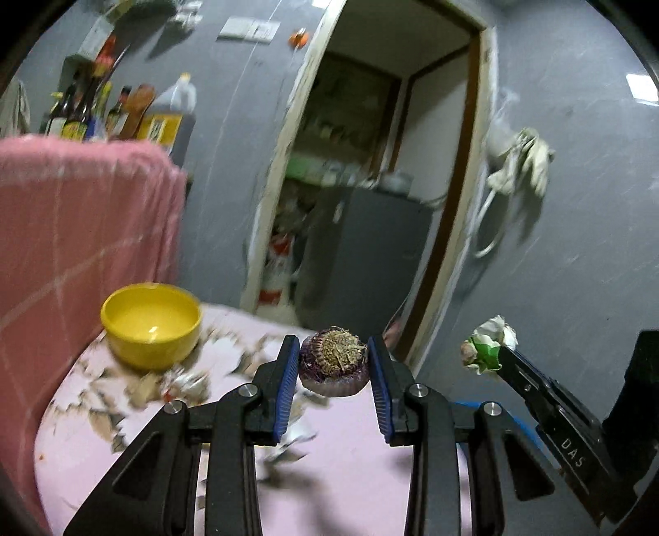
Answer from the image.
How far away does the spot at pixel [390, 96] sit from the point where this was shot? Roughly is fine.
~1.7 meters

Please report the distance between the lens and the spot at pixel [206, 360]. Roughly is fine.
~0.3 meters

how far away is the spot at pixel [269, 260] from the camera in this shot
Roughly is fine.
~1.6 meters

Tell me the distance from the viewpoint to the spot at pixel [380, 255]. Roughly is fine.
~1.2 meters

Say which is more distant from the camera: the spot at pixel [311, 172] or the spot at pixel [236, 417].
The spot at pixel [311, 172]

